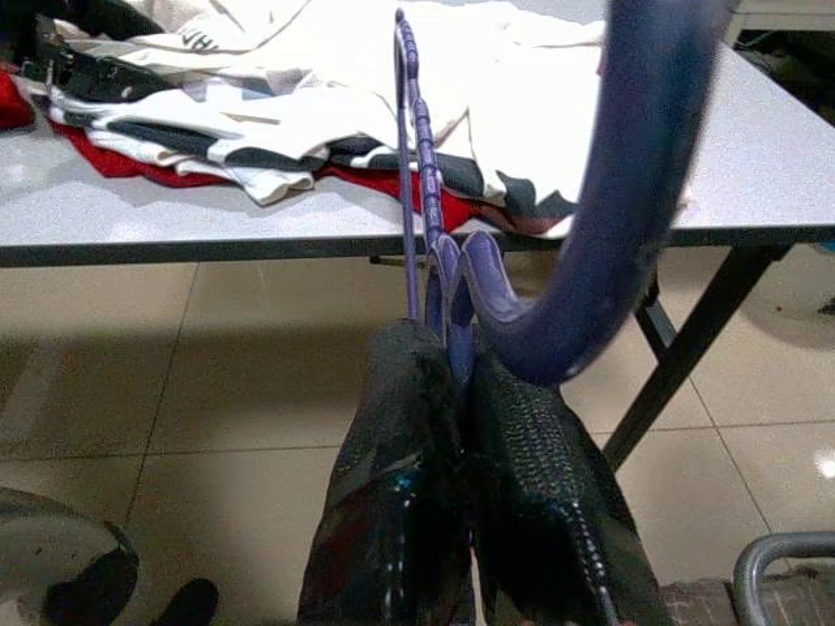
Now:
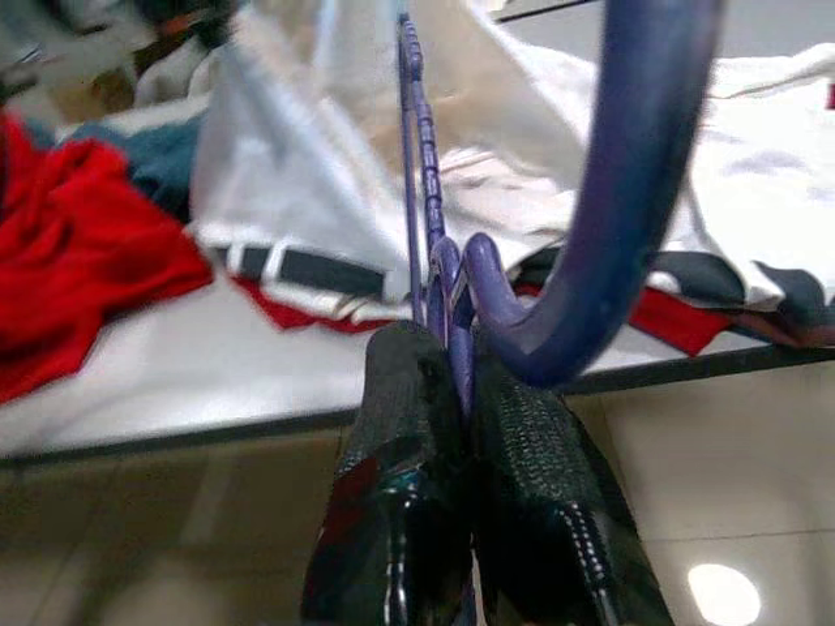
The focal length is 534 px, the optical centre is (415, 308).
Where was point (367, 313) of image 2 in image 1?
[192, 167]
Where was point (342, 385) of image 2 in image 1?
[161, 225]
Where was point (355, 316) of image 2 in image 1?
[179, 167]
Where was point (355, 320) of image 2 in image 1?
[179, 170]
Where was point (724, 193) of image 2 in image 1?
[489, 115]
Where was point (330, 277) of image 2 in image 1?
[159, 130]
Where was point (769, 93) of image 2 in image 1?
[554, 53]
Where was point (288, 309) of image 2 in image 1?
[115, 158]
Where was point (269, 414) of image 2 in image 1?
[87, 241]
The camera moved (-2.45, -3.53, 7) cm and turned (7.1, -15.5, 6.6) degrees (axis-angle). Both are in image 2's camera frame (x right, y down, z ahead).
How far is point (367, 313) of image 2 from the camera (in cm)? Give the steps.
In image 1: (192, 167)
Lens distortion: small
Without the rotation = (192, 167) rotated by (-7.1, 15.5, -6.6) degrees = (341, 260)
Disparity in y = 260 − 313 = -53 px
Pixels from centre = 260 − 308 = -48 px
Depth = (focal length × move down − pixels from centre × move ahead) / disparity = (534 × (-3.53) − (-48) × 7) / (-53) = (-1885.02 − (-336)) / (-53) = -1549.02 / (-53) = 29.2 cm
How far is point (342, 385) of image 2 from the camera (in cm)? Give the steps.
In image 1: (161, 225)
Lens distortion: small
Without the rotation = (161, 225) rotated by (-7.1, 15.5, -6.6) degrees = (319, 315)
Disparity in y = 315 − 385 = -70 px
Pixels from centre = 315 − 308 = 7 px
Depth = (focal length × move down − pixels from centre × move ahead) / disparity = (534 × (-3.53) − 7 × 7) / (-70) = (-1885.02 − 49) / (-70) = -1934.02 / (-70) = 27.6 cm
